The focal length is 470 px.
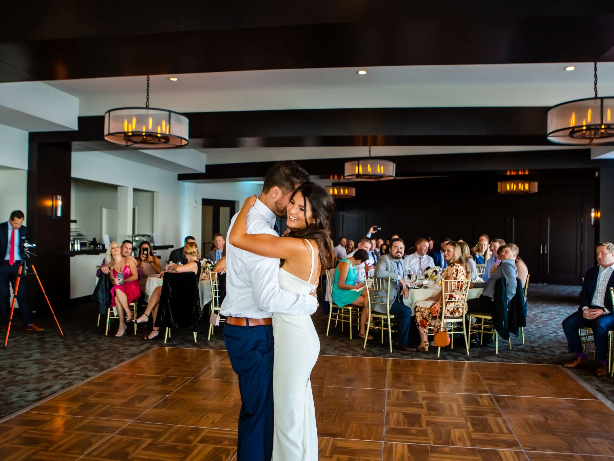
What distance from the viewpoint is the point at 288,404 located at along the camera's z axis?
2007 mm

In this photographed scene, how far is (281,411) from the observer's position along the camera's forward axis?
2.02 m

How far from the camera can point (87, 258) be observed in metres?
9.63

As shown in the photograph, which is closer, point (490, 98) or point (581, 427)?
point (581, 427)

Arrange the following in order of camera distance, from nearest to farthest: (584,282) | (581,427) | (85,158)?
1. (581,427)
2. (584,282)
3. (85,158)

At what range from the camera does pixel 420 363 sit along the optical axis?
519 cm

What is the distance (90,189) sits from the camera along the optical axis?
11396 millimetres

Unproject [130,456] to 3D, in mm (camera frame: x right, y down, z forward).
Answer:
(-1088, 1390, 2911)

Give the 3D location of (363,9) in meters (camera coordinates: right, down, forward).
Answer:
(0.41, -1.60, 3.43)

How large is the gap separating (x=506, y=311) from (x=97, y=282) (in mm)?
8049

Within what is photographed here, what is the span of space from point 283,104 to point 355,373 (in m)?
4.11

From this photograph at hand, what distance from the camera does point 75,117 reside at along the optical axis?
740 cm

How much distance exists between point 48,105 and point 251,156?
5428 millimetres

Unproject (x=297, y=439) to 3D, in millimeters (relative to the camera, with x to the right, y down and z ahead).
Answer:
(-40, 897, 2031)

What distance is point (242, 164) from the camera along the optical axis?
12.1 meters

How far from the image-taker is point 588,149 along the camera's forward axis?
978 centimetres

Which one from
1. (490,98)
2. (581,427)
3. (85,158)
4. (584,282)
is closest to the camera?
(581,427)

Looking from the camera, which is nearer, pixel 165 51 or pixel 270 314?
pixel 270 314

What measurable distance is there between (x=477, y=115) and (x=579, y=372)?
3677 mm

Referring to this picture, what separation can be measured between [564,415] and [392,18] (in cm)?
327

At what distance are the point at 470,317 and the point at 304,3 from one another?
166 inches

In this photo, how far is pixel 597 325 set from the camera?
4.96 meters

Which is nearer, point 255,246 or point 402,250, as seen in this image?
point 255,246
